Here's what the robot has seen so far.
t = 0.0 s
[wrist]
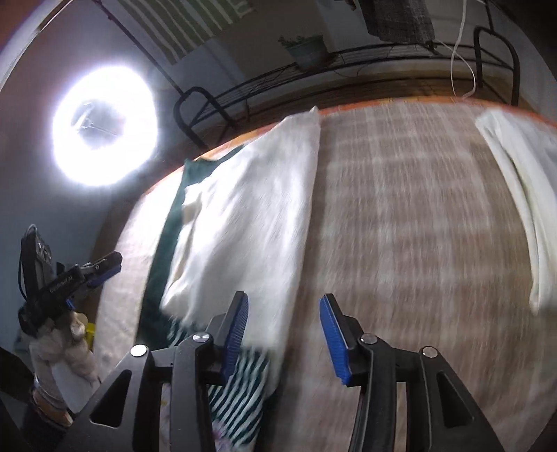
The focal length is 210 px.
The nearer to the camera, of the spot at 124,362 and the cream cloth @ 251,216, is the spot at 124,362.
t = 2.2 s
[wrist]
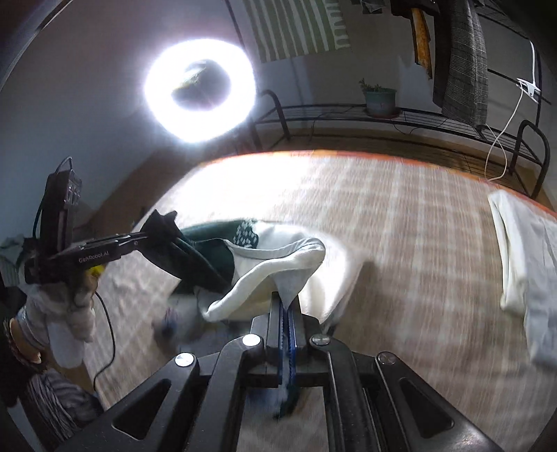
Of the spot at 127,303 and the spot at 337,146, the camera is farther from the spot at 337,146.
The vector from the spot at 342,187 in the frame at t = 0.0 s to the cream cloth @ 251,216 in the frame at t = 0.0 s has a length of 3.6 inches.
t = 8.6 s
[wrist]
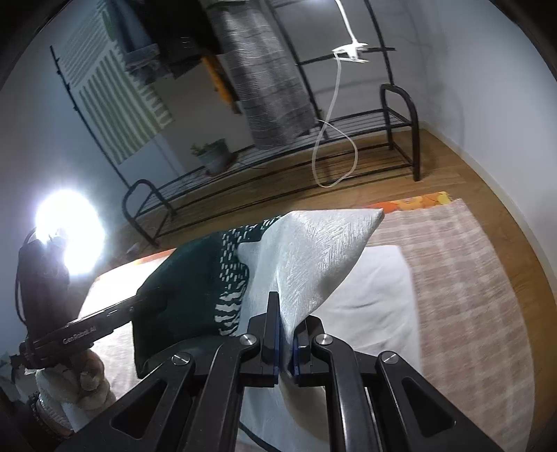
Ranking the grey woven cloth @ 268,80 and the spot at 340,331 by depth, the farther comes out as the grey woven cloth @ 268,80.
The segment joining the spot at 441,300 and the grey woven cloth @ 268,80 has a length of 25.9 inches.
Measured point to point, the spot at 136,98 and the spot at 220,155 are 19.9 inches apart.
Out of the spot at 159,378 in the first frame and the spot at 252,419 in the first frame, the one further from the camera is the spot at 252,419 in the first frame.
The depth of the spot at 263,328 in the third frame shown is 3.5 inches.
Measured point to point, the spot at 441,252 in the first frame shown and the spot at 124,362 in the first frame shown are 7.2 inches apart.
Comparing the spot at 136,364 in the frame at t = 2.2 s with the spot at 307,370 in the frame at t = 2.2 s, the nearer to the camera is the spot at 307,370 in the frame at t = 2.2 s.
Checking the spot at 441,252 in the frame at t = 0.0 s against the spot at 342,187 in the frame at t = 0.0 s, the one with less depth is the spot at 441,252 in the frame at t = 0.0 s.
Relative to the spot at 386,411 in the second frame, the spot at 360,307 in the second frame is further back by 6.2 inches.
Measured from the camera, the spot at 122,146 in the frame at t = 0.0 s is 14.6 inches away.
